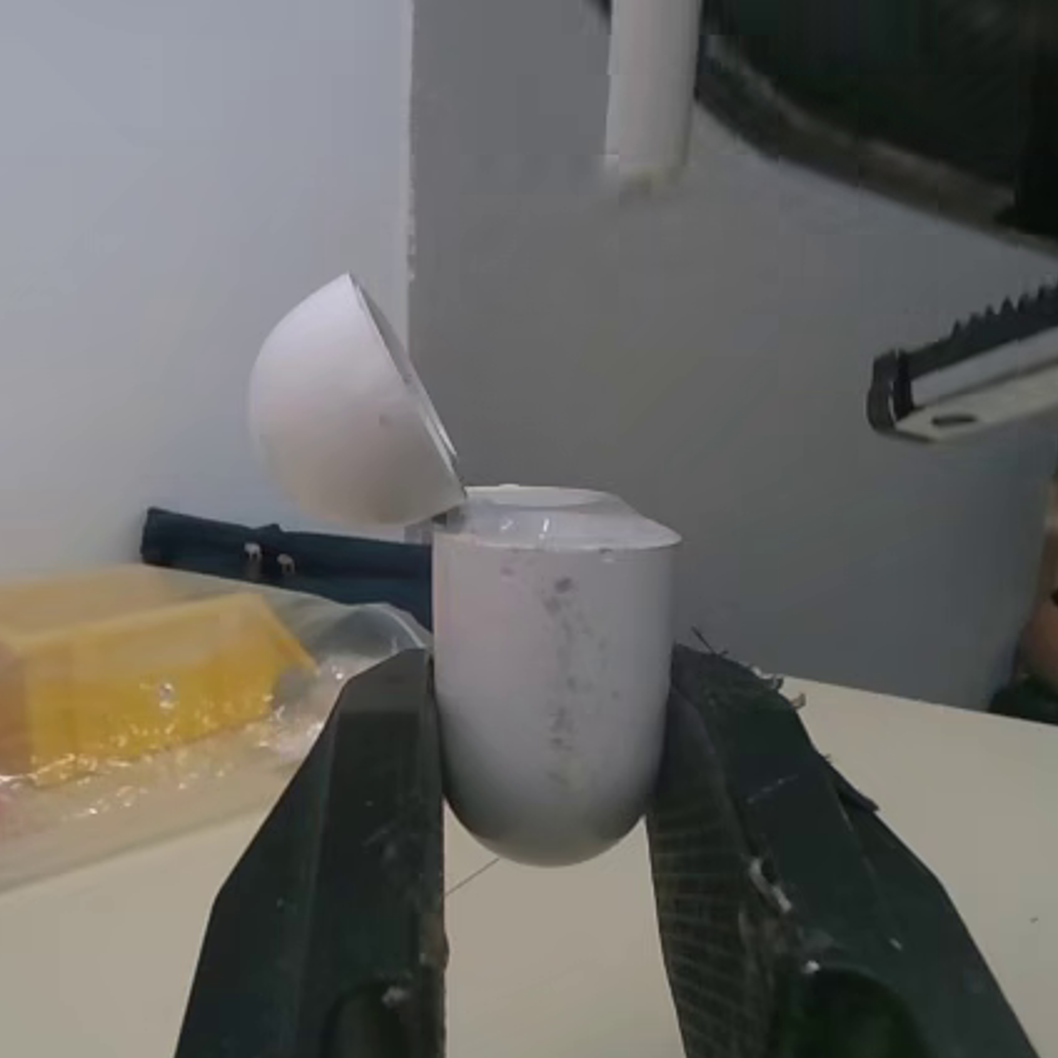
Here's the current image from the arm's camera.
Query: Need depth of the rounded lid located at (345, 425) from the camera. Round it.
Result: Around 8 cm.
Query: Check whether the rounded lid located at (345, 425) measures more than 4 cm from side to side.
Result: Nope.
